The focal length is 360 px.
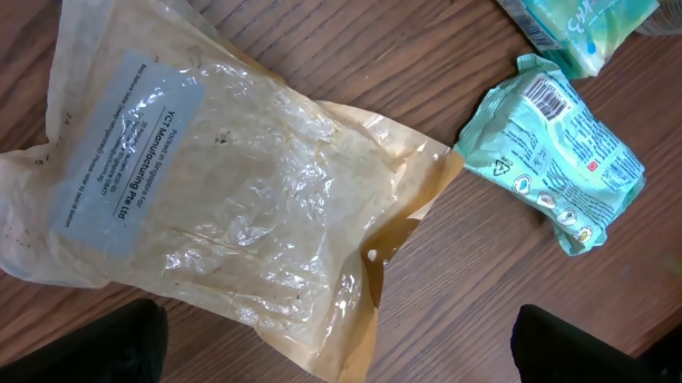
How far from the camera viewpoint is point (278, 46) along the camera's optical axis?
0.592ft

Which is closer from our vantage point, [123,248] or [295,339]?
[123,248]

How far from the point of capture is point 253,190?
161 mm

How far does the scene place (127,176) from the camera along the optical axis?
0.465ft

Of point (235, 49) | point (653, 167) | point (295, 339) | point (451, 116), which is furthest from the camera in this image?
point (653, 167)

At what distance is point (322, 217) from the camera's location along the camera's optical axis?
17.7 cm

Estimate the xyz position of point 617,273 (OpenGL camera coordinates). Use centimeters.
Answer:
(23.0, -6.8, -29.9)

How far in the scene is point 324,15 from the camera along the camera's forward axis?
18.1 cm

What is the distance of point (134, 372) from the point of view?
3.33 inches

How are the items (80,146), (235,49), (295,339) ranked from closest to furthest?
(80,146), (235,49), (295,339)

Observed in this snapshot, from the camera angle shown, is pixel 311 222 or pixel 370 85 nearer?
pixel 311 222

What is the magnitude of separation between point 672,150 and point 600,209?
0.103 m

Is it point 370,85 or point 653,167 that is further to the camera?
point 653,167

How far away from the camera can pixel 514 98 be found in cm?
20.5

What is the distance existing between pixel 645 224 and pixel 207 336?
0.339m

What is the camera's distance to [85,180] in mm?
138

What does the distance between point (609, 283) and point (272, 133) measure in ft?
1.008

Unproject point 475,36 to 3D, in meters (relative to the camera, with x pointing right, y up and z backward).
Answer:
(0.076, 0.088, -0.204)

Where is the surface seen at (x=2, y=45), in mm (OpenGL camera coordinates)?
(-146, 63, -153)

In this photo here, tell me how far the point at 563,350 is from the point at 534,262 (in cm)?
21.9

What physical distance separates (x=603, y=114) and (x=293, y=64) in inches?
8.25

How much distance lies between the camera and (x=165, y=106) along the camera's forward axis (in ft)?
0.467
